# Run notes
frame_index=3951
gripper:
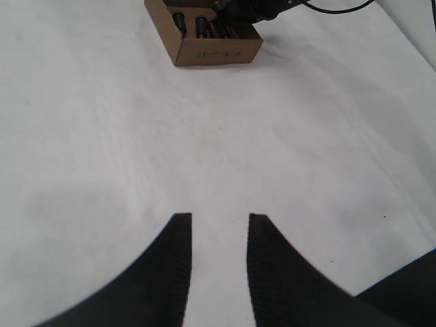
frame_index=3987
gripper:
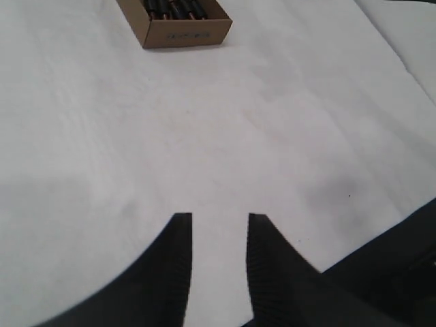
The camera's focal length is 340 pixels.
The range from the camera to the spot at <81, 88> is 425 millimetres.
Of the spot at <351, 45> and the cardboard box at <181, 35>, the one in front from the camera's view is the cardboard box at <181, 35>.
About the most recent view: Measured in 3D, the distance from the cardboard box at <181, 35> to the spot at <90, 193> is 269 millimetres.
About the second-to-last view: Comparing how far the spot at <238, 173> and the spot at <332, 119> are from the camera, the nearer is the spot at <238, 173>.
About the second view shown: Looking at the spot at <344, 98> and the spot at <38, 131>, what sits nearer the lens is the spot at <38, 131>.
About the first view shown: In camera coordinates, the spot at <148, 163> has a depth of 410 millimetres.
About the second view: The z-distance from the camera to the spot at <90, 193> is 362 millimetres.
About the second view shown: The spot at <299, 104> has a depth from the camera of 594 millimetres.
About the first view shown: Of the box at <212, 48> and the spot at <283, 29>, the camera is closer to the box at <212, 48>.
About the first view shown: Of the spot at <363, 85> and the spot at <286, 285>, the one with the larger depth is the spot at <363, 85>.
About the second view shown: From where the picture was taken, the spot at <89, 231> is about 346 millimetres away.
